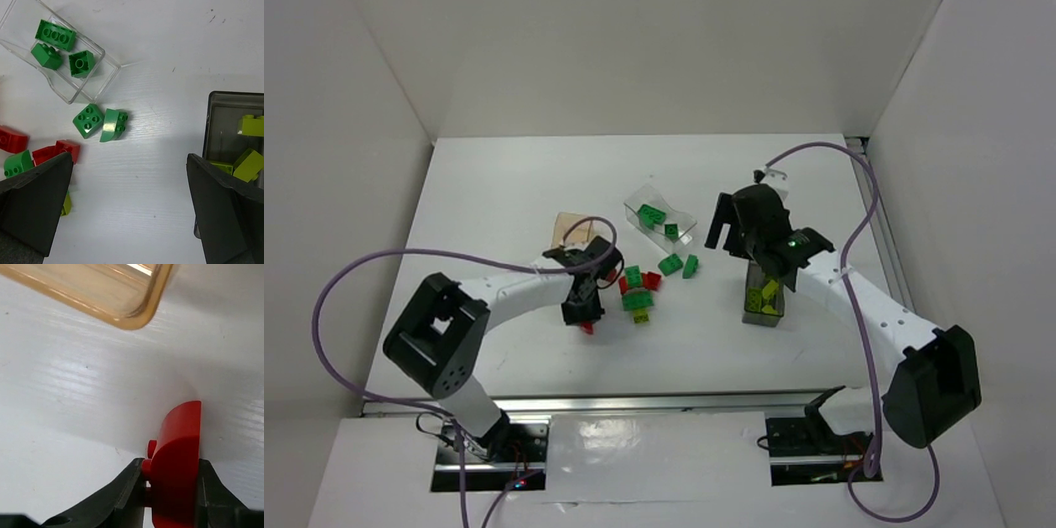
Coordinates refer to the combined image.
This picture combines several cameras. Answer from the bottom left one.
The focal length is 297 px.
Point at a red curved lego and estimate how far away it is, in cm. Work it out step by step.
Pixel: (175, 470)
Edge pixels: (141, 471), (197, 474)
Span in pixels = √((197 − 141)² + (474 − 471)²) = 56 px
Actual span ≈ 2.5 cm
Depth = focal length × actual span ÷ span in pixels = 297 × 2.5 ÷ 56 = 13.3 cm
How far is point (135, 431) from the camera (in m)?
0.15
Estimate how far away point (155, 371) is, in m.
0.14
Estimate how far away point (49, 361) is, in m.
0.14
